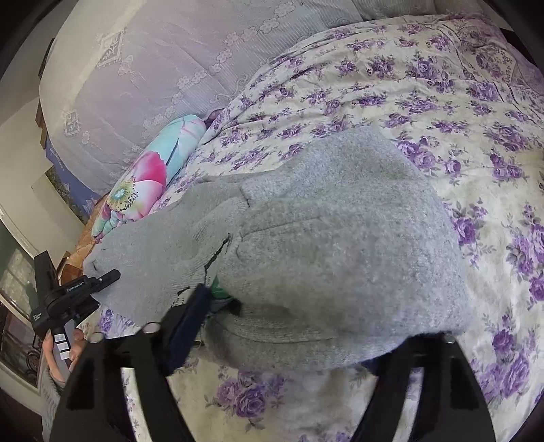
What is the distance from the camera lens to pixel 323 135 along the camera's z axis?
0.282 metres

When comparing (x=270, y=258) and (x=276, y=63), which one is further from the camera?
(x=276, y=63)

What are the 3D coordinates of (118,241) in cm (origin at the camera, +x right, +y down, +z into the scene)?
(-26.4, 1.6, 28.5)

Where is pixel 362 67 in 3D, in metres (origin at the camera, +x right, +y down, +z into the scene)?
(0.169, -0.311, 0.279)

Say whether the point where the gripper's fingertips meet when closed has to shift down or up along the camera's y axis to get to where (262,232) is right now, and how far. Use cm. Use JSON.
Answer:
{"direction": "up", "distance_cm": 3.6}

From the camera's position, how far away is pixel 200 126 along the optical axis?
22.94 inches

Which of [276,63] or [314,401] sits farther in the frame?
[276,63]

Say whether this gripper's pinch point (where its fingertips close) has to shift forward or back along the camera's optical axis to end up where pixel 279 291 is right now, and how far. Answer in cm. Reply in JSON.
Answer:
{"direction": "back", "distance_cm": 4.2}

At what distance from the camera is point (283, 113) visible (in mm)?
382

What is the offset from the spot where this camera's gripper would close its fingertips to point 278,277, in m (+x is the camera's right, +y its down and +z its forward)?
(0.001, -0.017, -0.040)

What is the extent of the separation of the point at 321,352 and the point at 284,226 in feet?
0.200

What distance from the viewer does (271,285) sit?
9.0 cm

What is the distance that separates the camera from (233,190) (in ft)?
0.684

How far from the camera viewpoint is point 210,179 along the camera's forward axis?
0.265m

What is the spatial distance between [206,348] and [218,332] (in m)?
0.047

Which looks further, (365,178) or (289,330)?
(365,178)

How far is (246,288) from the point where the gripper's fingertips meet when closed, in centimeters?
3.7

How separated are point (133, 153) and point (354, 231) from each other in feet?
3.234

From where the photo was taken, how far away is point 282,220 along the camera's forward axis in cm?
10.4

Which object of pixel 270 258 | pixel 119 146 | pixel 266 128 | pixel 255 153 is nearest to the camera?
pixel 270 258

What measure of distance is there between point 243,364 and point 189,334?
4.4 centimetres

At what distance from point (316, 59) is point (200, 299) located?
1.591 feet

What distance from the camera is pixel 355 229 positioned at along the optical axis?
0.266 feet

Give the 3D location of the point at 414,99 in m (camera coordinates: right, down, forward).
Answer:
(0.222, -0.210, 0.223)

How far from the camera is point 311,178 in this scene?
0.429 feet

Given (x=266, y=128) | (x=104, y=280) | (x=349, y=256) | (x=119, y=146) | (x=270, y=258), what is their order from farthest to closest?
(x=119, y=146) > (x=266, y=128) > (x=104, y=280) > (x=270, y=258) > (x=349, y=256)

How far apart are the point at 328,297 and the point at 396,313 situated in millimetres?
27
